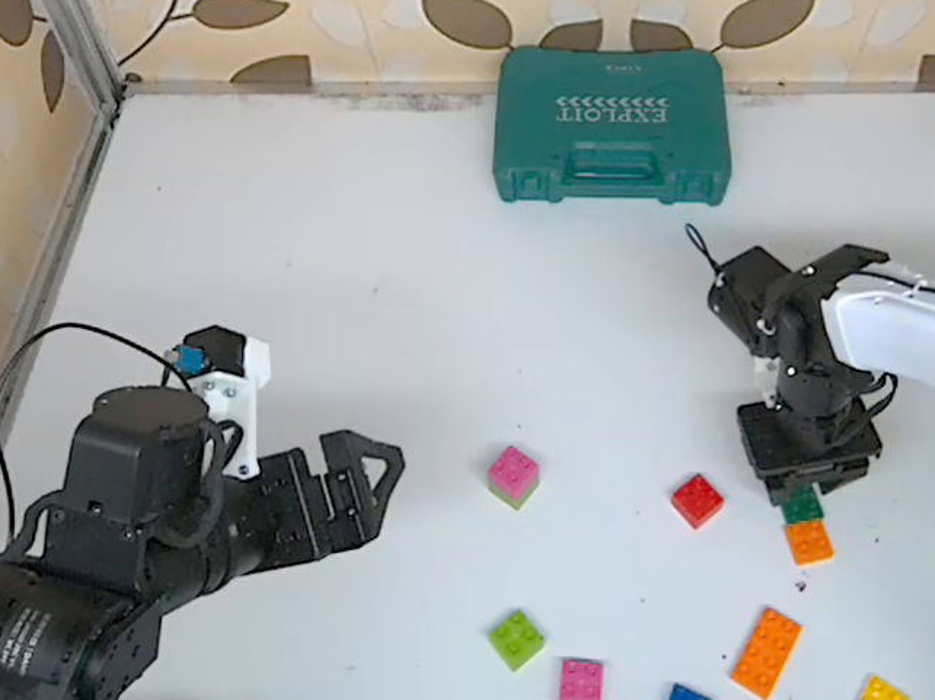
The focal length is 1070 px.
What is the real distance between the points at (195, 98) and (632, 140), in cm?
50.7
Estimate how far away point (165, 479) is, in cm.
53.1
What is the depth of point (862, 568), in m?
0.89
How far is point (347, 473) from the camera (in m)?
0.63
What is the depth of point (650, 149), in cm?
111.1
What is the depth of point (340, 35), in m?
1.21
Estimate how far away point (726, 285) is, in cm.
83.7
